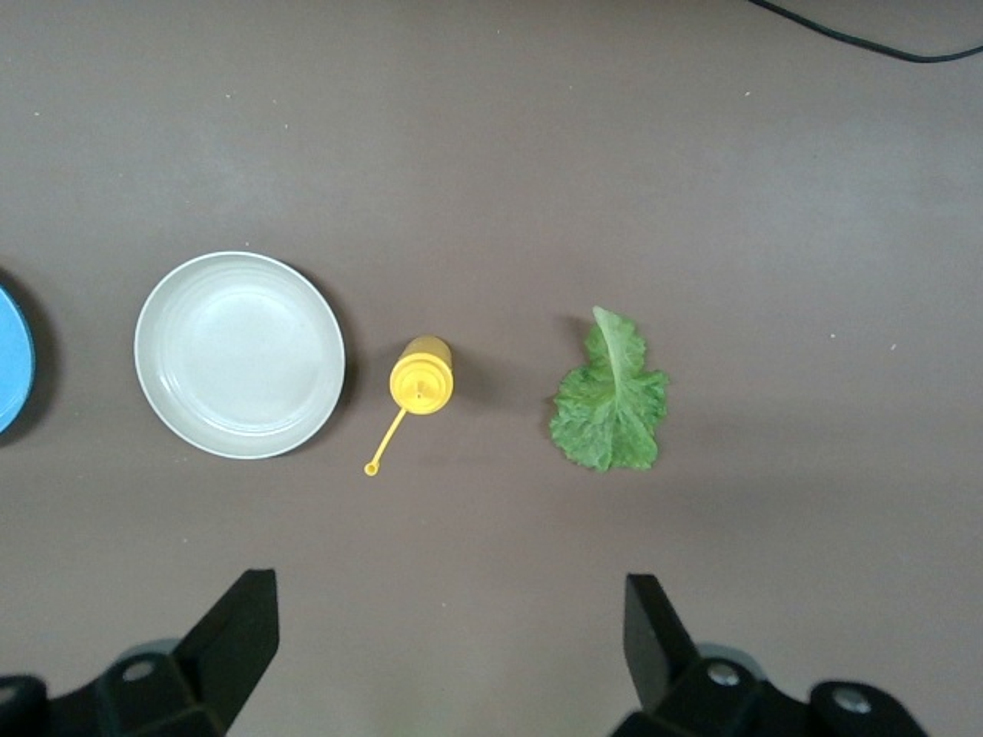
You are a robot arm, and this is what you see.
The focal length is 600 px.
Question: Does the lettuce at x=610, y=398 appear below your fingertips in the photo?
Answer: No.

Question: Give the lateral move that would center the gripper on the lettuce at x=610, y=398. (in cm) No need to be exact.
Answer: Right 13 centimetres.

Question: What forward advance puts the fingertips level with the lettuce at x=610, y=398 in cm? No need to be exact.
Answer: 41 centimetres.

